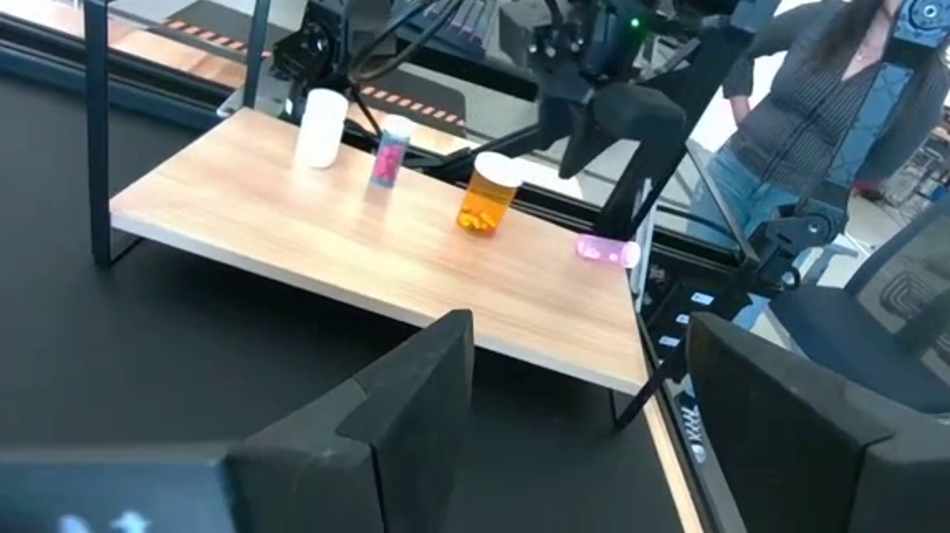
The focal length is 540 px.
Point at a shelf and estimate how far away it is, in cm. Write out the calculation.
Pixel: (383, 244)
Endpoints: (163, 162), (632, 315)
Size in the image = sqrt((632 - 163)^2 + (315 - 162)^2) = 493 px
Physical size: about 38.5 cm
Depth = focal length * physical size / size in the image = 540 * 38.5 / 493 = 42.2 cm
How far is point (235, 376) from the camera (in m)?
0.326
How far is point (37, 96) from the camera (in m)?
0.456
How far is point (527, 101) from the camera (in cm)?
95.4
